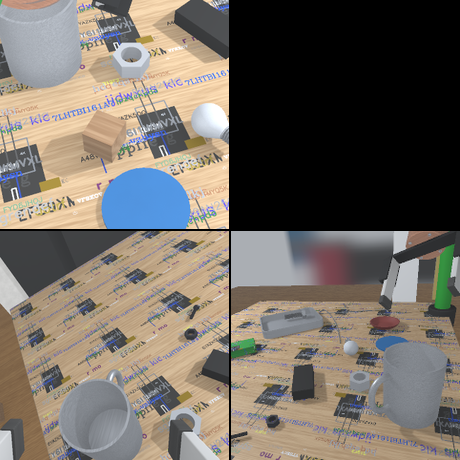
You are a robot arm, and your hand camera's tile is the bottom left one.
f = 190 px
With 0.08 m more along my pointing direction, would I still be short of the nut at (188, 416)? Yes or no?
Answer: yes
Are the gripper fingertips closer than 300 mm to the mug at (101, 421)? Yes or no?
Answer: yes
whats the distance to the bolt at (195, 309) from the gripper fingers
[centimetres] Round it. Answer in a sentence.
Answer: The gap from the gripper tips to the bolt at (195, 309) is around 36 cm.
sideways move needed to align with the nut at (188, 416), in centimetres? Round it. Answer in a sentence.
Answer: Laterally, the nut at (188, 416) lies away from the gripper tips by 13 cm to the right.
